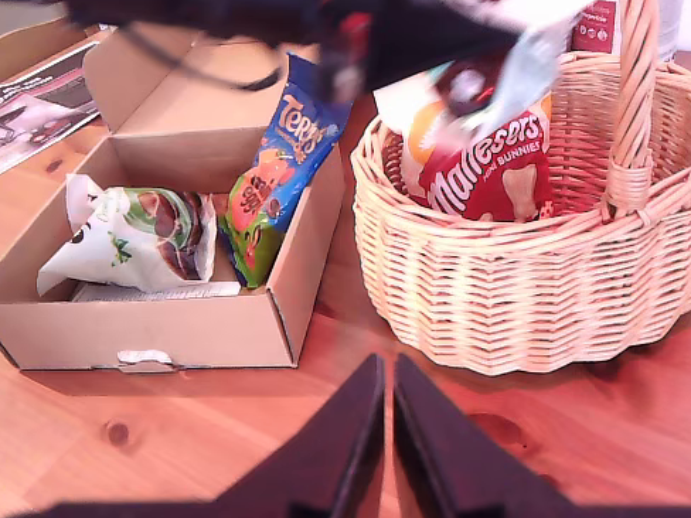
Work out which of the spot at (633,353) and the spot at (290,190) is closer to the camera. The spot at (633,353)
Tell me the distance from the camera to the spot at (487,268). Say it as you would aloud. Eleven inches
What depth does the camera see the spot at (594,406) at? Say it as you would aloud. Thirteen inches
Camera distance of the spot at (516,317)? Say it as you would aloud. Twelve inches
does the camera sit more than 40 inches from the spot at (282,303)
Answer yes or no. No
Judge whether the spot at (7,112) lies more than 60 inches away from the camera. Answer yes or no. No
